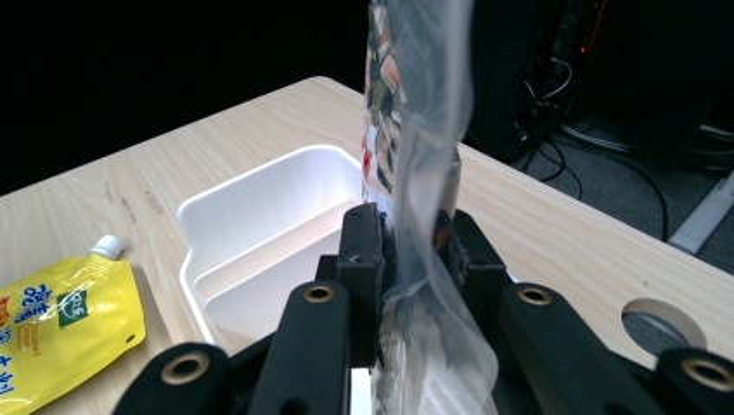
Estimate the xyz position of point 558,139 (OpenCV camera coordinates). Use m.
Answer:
(0.795, -0.284, 1.556)

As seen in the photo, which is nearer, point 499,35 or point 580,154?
point 499,35

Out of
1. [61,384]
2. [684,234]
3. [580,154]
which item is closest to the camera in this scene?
[61,384]

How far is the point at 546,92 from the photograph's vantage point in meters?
1.422

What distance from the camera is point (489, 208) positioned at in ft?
1.185

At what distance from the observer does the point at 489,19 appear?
1.191 meters

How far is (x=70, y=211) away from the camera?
403mm

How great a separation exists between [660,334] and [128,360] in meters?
0.396

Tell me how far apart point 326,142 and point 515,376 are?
42.0 cm

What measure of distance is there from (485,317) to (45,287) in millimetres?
378

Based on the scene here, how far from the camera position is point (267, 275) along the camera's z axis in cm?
24.5

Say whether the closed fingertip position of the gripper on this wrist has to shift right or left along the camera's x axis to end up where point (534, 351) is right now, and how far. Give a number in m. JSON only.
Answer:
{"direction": "right", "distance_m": 0.017}

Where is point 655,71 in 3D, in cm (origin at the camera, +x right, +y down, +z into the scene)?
(94.4, -44.5, 122.2)

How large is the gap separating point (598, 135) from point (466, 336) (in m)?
1.789

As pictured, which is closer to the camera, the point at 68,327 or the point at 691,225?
the point at 68,327

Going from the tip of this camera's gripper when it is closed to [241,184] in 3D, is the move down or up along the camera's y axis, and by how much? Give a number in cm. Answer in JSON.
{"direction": "up", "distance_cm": 2.3}

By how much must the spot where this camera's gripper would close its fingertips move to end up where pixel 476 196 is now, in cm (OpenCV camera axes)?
(10.1, -1.8, 26.2)

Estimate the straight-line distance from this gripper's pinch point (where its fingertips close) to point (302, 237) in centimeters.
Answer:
17.1

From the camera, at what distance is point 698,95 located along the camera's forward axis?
3.562ft

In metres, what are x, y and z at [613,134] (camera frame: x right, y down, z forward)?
(0.988, -0.295, 1.497)

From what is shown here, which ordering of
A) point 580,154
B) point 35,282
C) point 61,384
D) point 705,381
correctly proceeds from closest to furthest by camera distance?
point 705,381 < point 61,384 < point 35,282 < point 580,154

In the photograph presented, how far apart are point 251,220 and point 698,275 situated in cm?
34.7

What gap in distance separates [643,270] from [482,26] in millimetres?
1128

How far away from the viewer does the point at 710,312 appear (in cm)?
26.7

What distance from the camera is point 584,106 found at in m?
1.579

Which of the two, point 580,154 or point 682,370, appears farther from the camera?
point 580,154

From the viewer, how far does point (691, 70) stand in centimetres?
109.1
